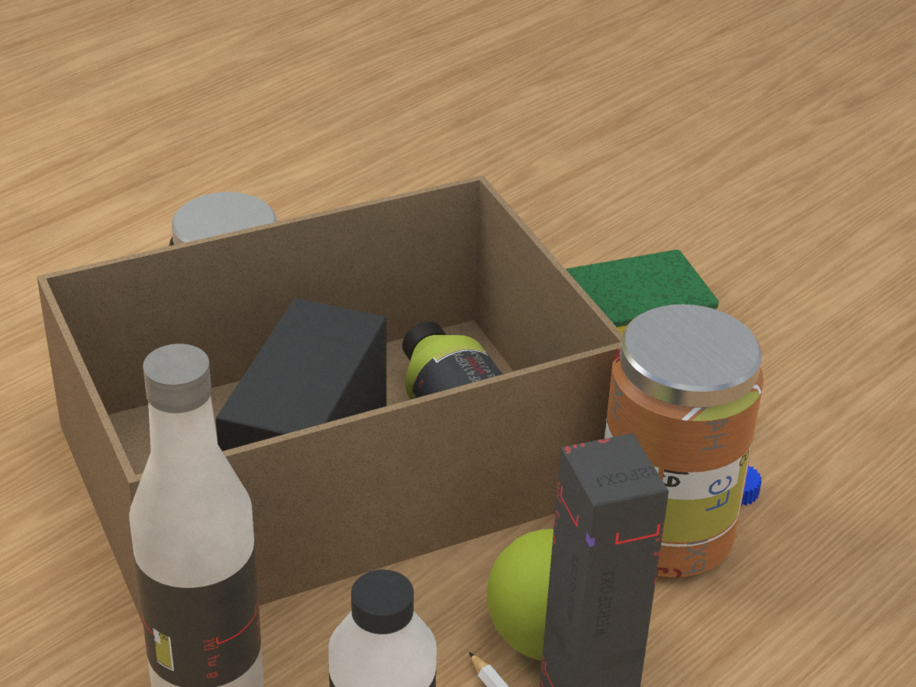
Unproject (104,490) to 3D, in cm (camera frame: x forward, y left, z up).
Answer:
(94.5, 20.4, -8.5)

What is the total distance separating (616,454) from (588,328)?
0.723 ft

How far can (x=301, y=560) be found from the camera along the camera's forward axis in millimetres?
939

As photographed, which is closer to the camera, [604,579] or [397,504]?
[604,579]

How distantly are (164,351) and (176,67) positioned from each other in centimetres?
74.1

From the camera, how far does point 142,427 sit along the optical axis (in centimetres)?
106.1

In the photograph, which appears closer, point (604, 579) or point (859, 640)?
point (604, 579)

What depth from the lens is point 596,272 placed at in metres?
1.155

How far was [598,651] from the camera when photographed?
32.20 inches

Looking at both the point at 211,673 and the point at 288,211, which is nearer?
the point at 211,673

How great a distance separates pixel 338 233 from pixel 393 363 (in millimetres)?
107

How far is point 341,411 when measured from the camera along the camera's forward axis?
966mm

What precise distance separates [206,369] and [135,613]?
0.247 meters

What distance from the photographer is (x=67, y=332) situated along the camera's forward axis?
3.111ft

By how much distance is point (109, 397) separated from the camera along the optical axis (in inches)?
41.82

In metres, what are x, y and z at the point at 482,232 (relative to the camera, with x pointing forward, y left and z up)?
(1.109, -0.016, 0.075)

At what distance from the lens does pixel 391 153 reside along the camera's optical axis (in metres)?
1.344
